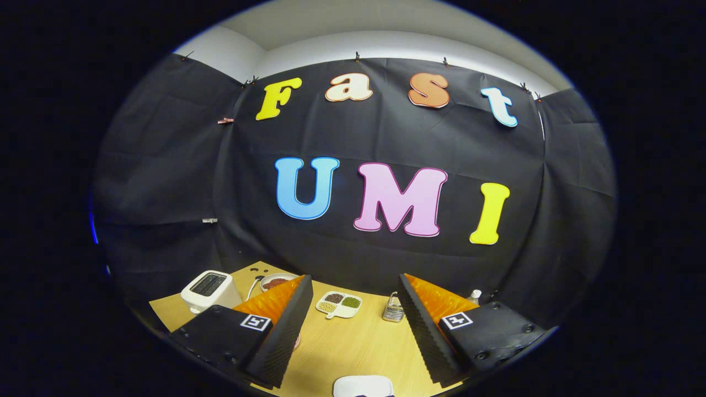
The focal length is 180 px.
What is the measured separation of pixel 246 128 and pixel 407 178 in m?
0.97

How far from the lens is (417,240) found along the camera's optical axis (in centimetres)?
67.6

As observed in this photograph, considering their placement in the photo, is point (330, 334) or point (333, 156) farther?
point (333, 156)

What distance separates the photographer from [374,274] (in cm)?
73.3

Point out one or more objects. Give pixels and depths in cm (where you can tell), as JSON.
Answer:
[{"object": "round dish", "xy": [276, 282]}, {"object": "white plate", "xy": [363, 386]}, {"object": "metal rack", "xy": [392, 310], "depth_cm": 52.7}, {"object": "toaster", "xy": [208, 288]}, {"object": "small divided tray", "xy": [339, 304], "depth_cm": 58.3}, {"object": "wooden table", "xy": [353, 347]}]

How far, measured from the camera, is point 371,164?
2.270 feet

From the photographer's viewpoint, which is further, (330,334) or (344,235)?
(344,235)

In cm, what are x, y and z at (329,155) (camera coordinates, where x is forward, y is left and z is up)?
(73.3, 12.3, 24.6)

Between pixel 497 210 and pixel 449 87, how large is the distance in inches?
26.23

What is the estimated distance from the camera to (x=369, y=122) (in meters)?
0.68

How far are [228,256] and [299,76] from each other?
1.38m

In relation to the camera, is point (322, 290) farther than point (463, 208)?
Yes

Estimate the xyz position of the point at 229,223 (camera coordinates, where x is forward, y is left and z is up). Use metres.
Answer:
(0.916, 0.803, -0.127)

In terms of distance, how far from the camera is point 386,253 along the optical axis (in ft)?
2.33

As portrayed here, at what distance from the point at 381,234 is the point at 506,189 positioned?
58.1 centimetres

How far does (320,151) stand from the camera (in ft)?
2.44

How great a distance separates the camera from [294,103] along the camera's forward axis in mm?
757

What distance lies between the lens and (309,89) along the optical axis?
73.0cm
